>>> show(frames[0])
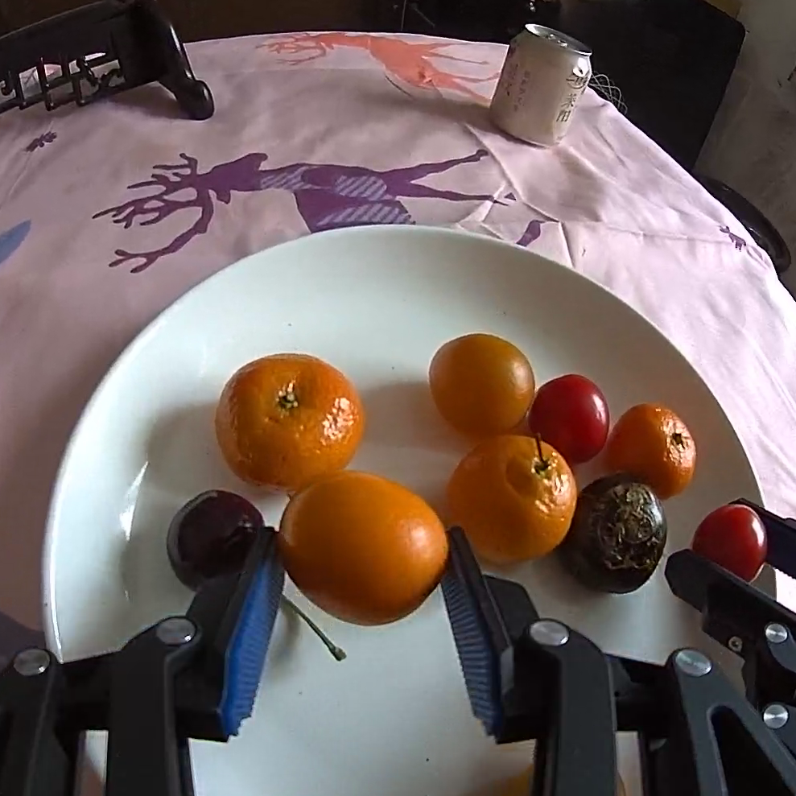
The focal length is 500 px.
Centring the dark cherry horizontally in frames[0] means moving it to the right.
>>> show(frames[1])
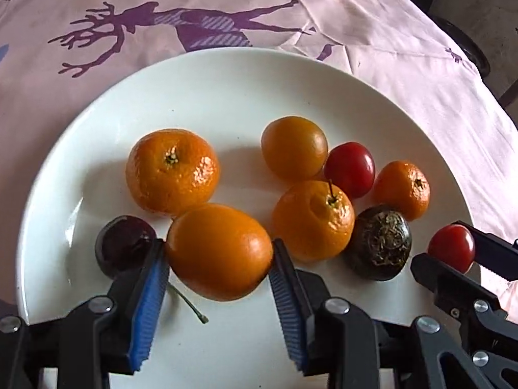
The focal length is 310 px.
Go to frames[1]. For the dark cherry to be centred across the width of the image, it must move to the right.
